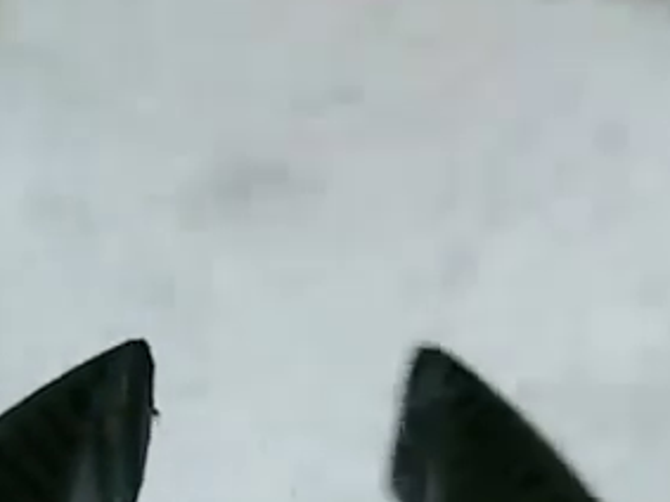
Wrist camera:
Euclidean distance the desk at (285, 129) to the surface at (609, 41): 0.059 m.
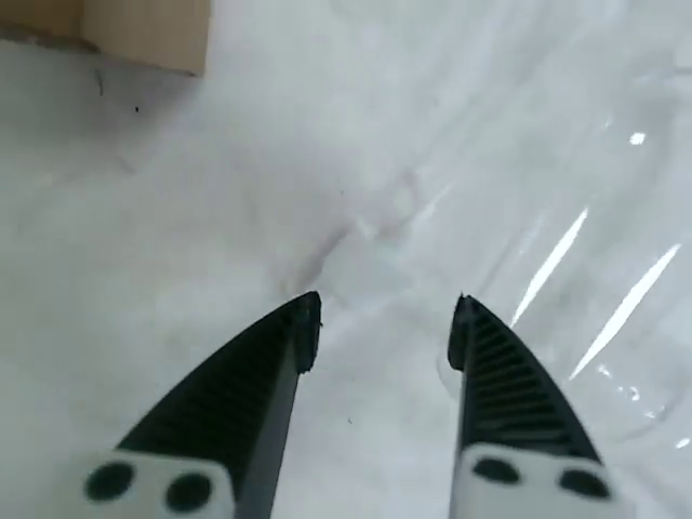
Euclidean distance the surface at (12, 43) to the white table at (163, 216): 0.064 m.
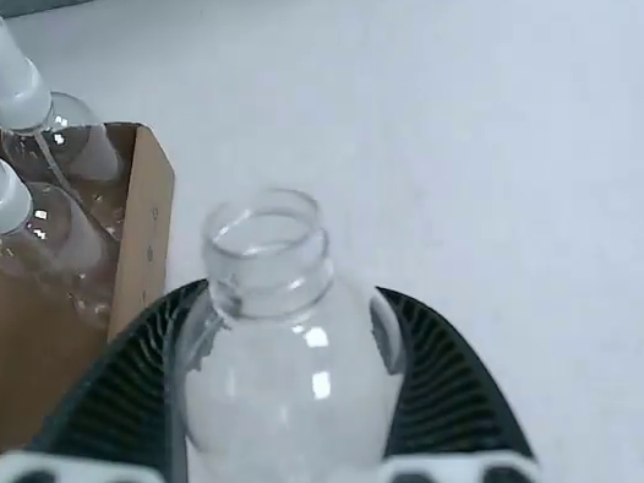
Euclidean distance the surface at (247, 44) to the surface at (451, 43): 0.132 m.
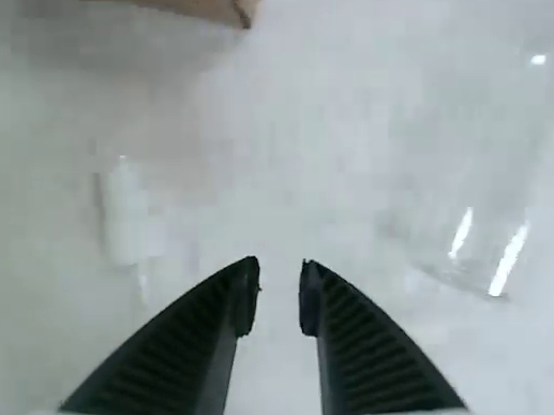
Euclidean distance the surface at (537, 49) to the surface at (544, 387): 0.133 m.
